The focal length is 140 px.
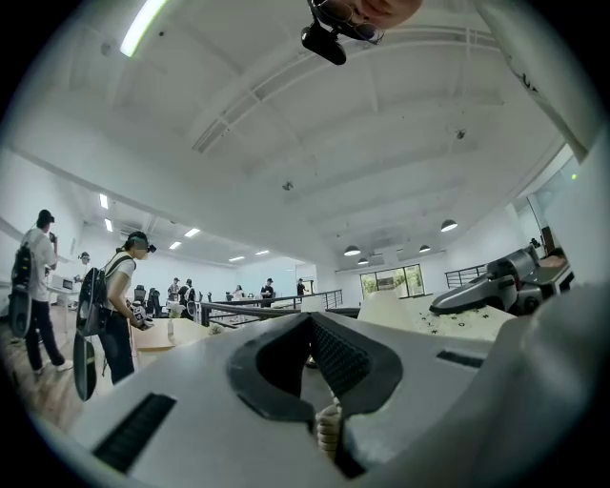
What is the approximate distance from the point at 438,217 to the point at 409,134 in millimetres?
4638

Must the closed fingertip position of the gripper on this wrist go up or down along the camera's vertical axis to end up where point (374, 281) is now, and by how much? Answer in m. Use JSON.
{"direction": "down", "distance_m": 1.890}

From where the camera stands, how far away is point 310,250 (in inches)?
209.22

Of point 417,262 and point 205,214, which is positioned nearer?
point 205,214

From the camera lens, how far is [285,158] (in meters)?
2.62

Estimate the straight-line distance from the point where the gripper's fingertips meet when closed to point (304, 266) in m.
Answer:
6.28

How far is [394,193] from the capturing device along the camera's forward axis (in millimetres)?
3865

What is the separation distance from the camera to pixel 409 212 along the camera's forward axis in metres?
4.64

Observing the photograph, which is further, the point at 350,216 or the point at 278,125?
the point at 350,216

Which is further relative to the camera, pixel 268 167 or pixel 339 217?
pixel 339 217

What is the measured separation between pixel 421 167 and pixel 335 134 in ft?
8.22

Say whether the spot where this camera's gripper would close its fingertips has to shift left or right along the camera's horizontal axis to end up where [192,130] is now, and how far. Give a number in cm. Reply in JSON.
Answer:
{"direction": "left", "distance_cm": 177.1}

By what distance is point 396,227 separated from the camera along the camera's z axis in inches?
220.33

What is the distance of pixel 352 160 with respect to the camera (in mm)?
2824

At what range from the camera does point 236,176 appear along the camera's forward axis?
105.66 inches

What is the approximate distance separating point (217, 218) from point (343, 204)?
11.732 feet

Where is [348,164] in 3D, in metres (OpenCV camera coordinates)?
(0.954, -1.788, 2.932)

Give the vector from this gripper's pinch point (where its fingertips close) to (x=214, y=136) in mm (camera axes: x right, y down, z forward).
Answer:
(-1454, -1753, 1632)

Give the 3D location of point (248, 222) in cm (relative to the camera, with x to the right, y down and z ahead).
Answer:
(-125.2, -45.6, 297.5)

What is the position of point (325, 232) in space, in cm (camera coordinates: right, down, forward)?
(81.7, -48.1, 596.8)

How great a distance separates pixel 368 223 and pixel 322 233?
6.323 ft

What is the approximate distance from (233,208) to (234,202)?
0.403 feet

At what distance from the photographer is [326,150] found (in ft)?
8.41

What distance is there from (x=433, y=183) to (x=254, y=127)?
4.88 m

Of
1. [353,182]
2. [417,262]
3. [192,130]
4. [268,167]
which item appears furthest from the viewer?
[417,262]

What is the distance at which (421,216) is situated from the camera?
4.81m

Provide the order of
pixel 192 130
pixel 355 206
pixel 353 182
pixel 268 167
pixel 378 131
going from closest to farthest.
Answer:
pixel 192 130
pixel 378 131
pixel 268 167
pixel 353 182
pixel 355 206
